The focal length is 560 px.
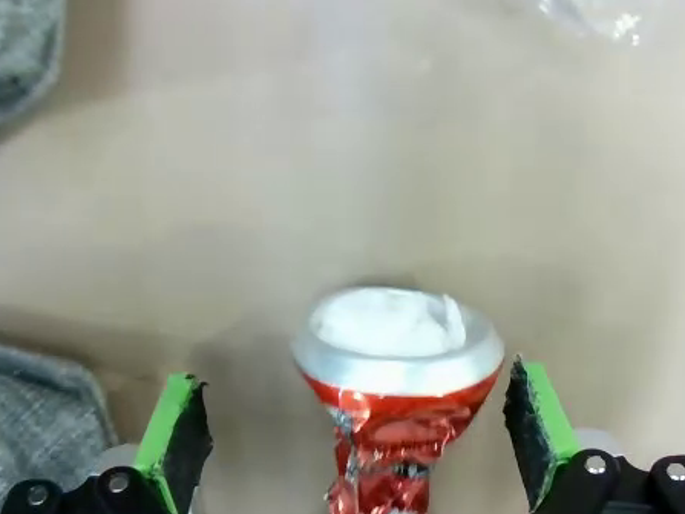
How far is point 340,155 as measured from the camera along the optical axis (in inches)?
5.64

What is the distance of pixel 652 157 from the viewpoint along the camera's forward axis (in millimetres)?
138

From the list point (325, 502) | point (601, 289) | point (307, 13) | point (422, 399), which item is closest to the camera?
point (422, 399)

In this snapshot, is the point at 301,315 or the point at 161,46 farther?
the point at 301,315

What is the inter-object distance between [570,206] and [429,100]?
4.8 cm

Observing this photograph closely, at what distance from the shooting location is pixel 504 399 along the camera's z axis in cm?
15.4

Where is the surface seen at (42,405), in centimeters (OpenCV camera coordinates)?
(-8.9, 4.4, 14.6)

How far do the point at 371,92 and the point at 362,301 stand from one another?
53 millimetres

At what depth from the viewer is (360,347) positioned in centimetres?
11.7

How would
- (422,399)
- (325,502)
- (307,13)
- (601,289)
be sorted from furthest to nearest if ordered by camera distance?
(325,502) > (601,289) > (307,13) > (422,399)

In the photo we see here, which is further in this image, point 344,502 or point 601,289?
point 601,289

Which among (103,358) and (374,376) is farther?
(103,358)

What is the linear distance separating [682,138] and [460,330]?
0.287ft

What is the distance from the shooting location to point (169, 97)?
0.459 ft

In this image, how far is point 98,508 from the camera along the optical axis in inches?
3.75

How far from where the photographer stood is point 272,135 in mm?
142

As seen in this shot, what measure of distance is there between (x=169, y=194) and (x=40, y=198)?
4.3cm

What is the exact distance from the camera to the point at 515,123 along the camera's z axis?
13.8 cm

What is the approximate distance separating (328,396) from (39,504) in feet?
0.21

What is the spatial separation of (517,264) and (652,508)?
78 millimetres

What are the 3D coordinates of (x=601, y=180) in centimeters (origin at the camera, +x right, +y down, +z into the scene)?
(7.1, -2.1, 14.1)

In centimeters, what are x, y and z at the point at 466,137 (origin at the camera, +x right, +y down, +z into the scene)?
(3.2, -3.1, 14.0)

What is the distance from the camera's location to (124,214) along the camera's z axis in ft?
0.50
